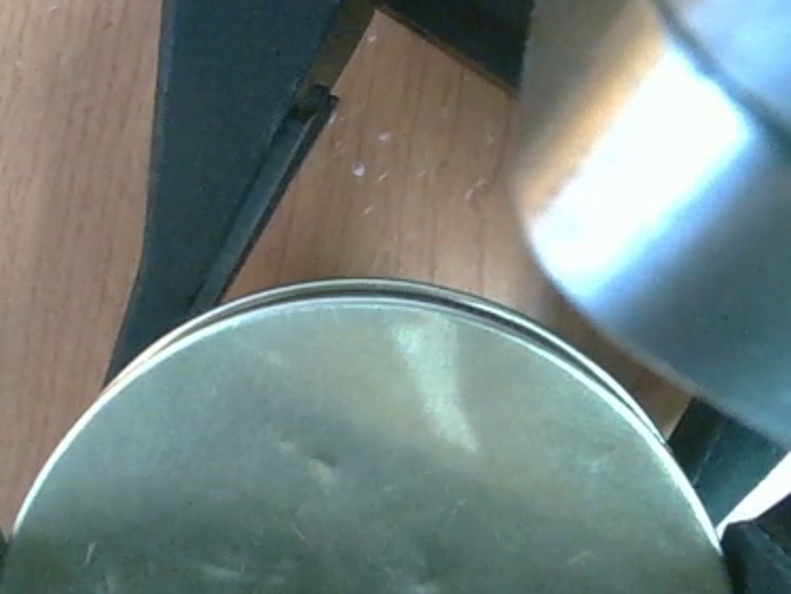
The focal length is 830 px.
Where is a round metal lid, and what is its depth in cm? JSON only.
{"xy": [360, 535], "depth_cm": 8.9}
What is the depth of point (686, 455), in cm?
14.2
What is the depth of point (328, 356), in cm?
9.0
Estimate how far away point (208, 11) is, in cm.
8.7
